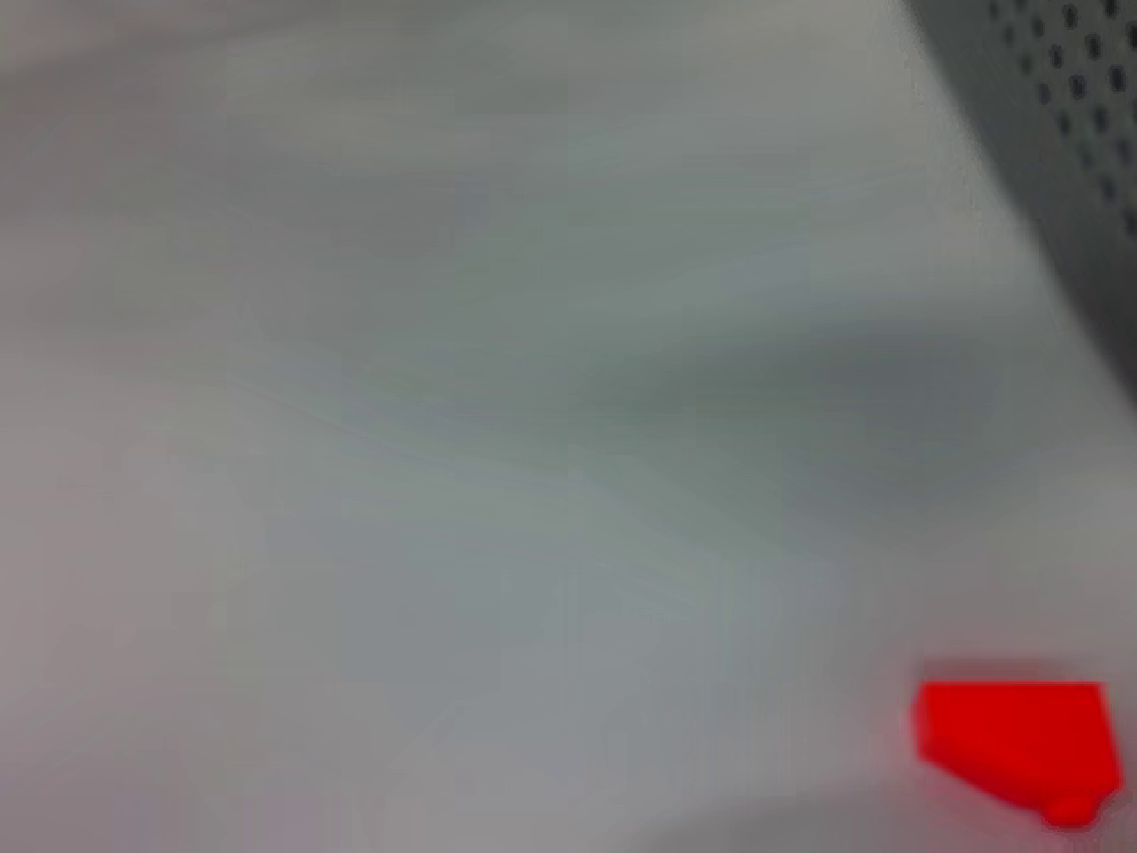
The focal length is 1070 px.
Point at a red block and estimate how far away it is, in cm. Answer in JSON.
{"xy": [1027, 741], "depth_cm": 20.3}
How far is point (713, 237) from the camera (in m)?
0.29
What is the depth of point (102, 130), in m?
0.33
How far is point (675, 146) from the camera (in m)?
0.31
